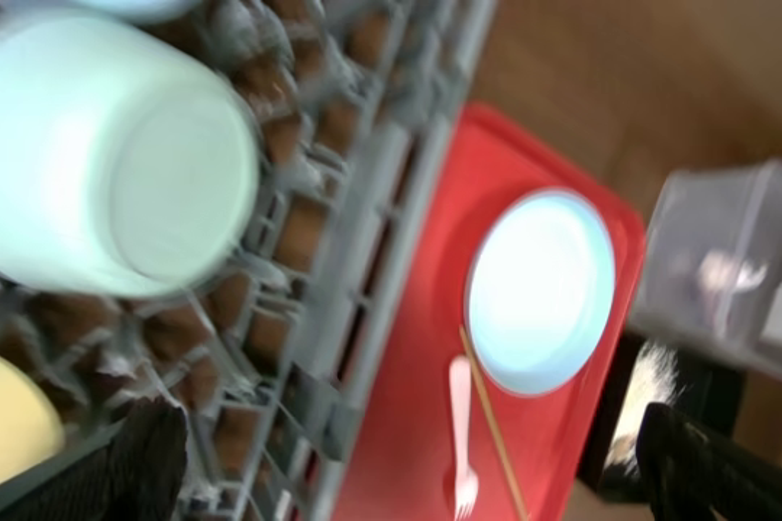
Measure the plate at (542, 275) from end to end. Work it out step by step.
Actual size ≈ 18.9 cm
Edges: (519, 394), (560, 190)
Size in pixels = √((560 - 519)² + (394 - 190)²) = 208 px
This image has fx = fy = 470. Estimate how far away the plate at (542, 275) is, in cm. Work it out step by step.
Depth = focal length × actual size / size in pixels = 470 × 18.9 / 208 = 42.7 cm
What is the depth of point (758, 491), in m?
0.06
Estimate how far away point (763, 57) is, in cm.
53.6
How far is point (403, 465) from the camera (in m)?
0.39
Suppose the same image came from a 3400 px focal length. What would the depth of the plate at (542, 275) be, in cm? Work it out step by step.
Depth = focal length × actual size / size in pixels = 3400 × 18.9 / 208 = 308.9 cm
